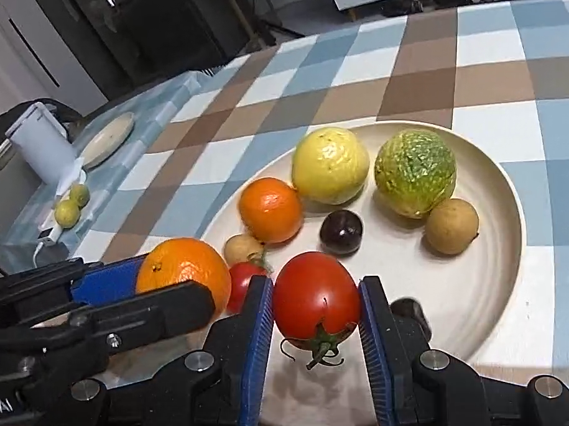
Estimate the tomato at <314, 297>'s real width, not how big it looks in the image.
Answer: 2.7 cm
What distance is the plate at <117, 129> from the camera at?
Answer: 88.5 cm
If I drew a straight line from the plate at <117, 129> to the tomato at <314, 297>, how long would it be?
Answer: 94.9 cm
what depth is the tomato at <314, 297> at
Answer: 10.8 cm
